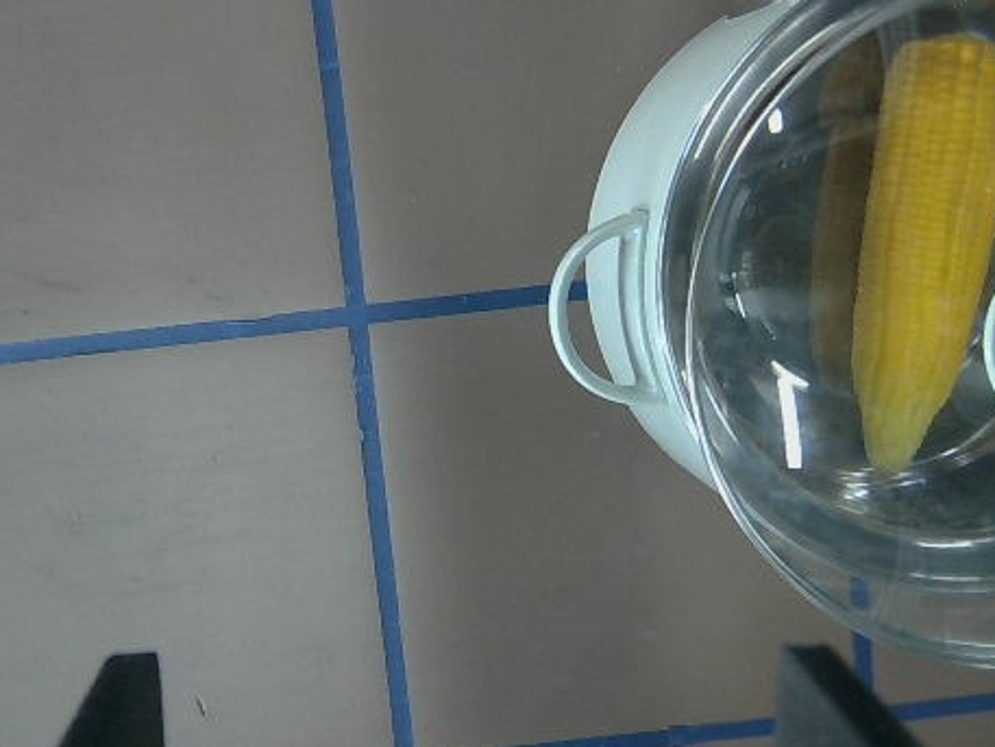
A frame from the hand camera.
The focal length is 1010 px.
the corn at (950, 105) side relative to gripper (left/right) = Right.
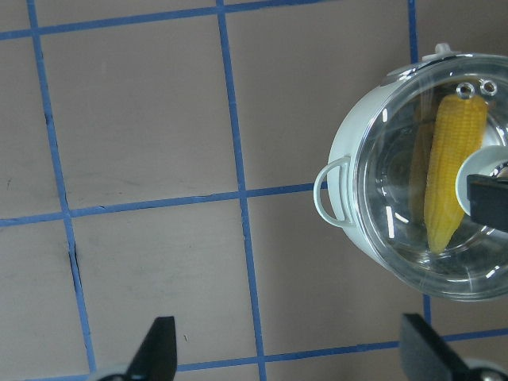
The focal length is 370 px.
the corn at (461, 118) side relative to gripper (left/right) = Right.
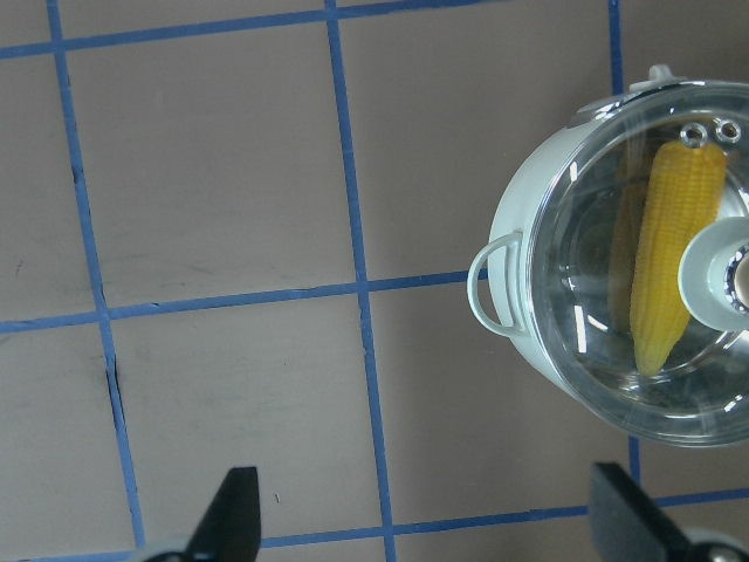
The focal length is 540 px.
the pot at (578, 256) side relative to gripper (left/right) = Right.
